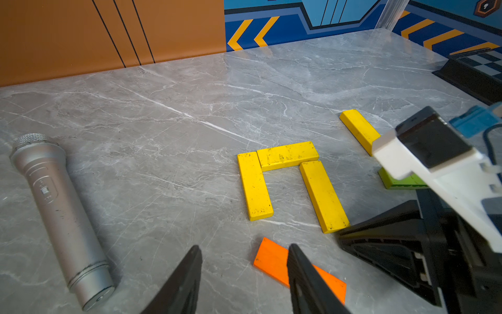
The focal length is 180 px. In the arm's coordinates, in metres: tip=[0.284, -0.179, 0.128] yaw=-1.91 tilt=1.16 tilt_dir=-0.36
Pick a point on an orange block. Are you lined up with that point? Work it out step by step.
Orange block: pixel (271, 261)
Going straight down, the gripper lands at: (240, 280)
Gap right in the image ≈ 0.031 m
Gap up in the image ≈ 0.015 m
Image right, in the arm's axes = (cos(yaw), sin(yaw)) = (cos(-1.91), sin(-1.91)) = (-0.333, -0.943)
Image up, in the arm's axes = (-sin(yaw), cos(yaw)) = (0.943, -0.333)
Move = gap right × image right + gap up × image up = 0.031 × (-0.333, -0.943) + 0.015 × (0.943, -0.333) = (0.004, -0.034) m
Goal = tip + move = (0.284, -0.179) + (0.004, -0.034) = (0.288, -0.213) m
Length of the move = √(0.004² + (-0.034)²) = 0.034 m
Lined up (within 0.02 m)? 0.034 ≥ 0.02, so no
